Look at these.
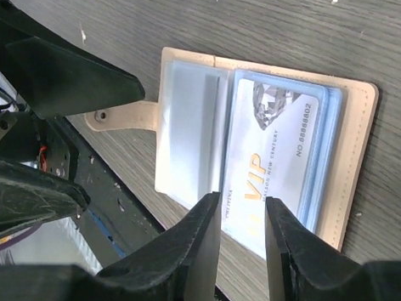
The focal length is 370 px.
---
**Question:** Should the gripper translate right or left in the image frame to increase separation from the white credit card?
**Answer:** left

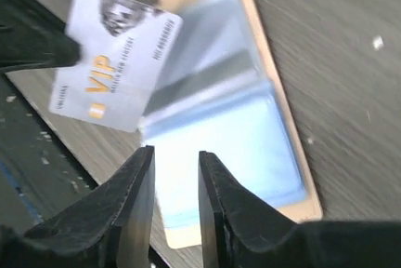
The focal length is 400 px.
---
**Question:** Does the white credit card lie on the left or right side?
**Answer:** left

